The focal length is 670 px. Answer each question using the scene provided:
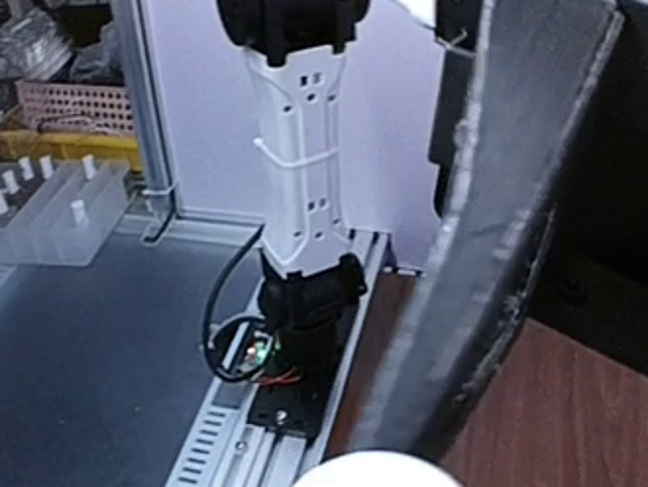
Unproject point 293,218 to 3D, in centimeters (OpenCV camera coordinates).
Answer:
(-2.4, -1.9, 52.0)

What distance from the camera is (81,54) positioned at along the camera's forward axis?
0.905 metres

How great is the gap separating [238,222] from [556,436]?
0.473 metres

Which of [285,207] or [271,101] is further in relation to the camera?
[285,207]

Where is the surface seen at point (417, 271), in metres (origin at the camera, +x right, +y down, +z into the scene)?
(0.113, 0.034, 0.805)

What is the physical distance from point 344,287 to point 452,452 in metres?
0.179

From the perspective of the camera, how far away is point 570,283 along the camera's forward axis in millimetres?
119

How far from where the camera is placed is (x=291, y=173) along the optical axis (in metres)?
0.494

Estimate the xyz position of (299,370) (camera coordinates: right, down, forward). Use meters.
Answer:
(-0.024, 0.122, 0.635)

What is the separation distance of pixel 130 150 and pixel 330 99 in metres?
0.501

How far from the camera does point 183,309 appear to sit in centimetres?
73.5

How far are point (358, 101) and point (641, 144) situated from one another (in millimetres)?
653

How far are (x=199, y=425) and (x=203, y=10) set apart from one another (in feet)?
1.432

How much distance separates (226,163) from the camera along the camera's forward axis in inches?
32.10

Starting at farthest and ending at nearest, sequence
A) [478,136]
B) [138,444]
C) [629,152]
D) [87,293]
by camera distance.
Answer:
[87,293]
[138,444]
[629,152]
[478,136]

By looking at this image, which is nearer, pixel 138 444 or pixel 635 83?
pixel 635 83

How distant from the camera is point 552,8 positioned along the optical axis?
3.35 inches

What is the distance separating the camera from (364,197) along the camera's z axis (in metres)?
0.815

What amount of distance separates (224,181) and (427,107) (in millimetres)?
270

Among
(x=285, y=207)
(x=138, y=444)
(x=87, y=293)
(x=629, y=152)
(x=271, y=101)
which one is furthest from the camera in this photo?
(x=87, y=293)

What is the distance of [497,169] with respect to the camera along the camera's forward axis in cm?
7.6

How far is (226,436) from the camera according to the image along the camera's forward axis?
59.5 centimetres

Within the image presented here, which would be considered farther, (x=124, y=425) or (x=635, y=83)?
(x=124, y=425)
